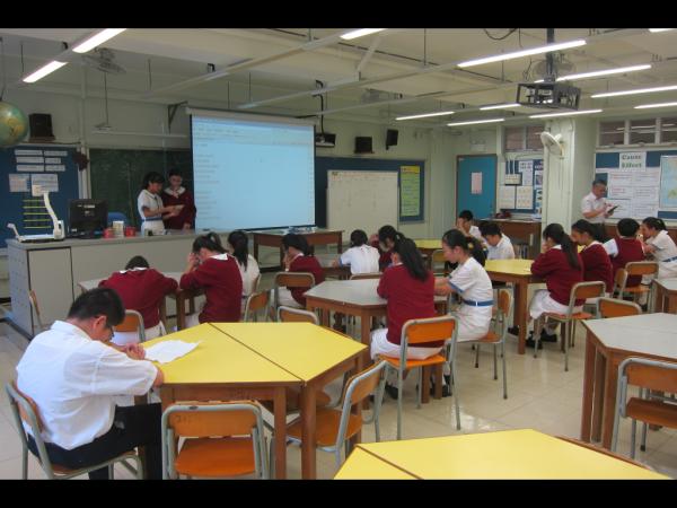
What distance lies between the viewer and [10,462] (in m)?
3.12

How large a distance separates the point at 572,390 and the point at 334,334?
2.27m

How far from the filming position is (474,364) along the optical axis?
16.1 feet

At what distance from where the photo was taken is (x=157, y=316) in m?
3.99

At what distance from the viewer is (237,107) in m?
8.39

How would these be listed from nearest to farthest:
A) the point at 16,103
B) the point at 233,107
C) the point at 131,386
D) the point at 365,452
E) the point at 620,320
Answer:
the point at 365,452 < the point at 131,386 < the point at 620,320 < the point at 16,103 < the point at 233,107

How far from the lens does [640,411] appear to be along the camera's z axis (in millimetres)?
2773

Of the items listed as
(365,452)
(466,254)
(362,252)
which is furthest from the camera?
(362,252)

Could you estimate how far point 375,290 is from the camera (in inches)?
170

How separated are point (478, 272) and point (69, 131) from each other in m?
5.97

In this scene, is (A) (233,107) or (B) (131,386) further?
(A) (233,107)

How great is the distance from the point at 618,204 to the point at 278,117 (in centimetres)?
643

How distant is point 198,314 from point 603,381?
2969 millimetres

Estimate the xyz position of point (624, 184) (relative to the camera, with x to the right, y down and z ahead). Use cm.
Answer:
(523, -127, 1004)

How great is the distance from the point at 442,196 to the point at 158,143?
6.61 metres

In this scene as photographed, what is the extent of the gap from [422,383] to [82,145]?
231 inches

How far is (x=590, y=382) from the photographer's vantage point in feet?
10.9

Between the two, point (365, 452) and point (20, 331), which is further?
point (20, 331)

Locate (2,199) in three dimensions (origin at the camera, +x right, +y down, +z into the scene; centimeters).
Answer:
(-424, -69, 694)

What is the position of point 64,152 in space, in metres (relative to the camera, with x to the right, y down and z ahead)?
(-3.67, -1.35, 7.37)

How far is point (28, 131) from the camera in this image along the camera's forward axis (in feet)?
22.4

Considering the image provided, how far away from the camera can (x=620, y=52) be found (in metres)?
7.54

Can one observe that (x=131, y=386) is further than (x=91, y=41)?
No
